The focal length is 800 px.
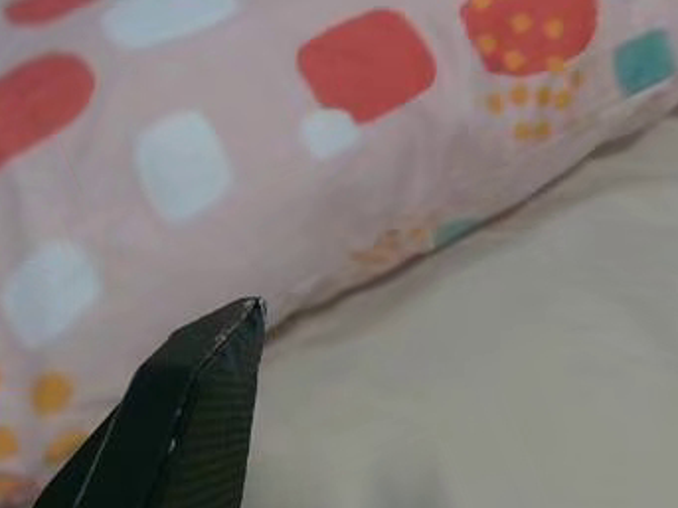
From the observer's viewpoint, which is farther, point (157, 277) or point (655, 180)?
point (655, 180)

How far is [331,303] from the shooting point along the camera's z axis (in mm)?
430

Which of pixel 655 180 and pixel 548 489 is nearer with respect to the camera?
pixel 548 489

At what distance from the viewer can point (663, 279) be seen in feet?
1.436

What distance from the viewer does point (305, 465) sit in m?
0.389

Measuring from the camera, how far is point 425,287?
0.431m

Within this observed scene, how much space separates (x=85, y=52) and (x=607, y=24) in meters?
0.251

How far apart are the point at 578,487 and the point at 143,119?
0.259m

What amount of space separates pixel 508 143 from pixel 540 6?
70mm

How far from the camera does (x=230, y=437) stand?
9.9cm

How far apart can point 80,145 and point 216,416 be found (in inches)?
10.95

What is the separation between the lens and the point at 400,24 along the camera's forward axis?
37.7 cm

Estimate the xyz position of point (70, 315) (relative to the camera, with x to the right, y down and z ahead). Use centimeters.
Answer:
(-10.4, 2.4, 32.9)

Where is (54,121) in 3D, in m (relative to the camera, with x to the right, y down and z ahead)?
(-0.119, -0.056, 0.351)

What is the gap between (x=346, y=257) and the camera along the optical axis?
1.241ft

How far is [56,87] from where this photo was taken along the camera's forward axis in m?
0.359

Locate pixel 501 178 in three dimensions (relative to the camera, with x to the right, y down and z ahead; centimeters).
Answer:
(8.3, -3.8, 40.0)

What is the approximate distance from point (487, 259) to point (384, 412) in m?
0.103

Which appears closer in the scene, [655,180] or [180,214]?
[180,214]

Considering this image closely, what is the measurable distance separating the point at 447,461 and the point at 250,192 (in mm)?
158

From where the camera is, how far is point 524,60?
0.382m
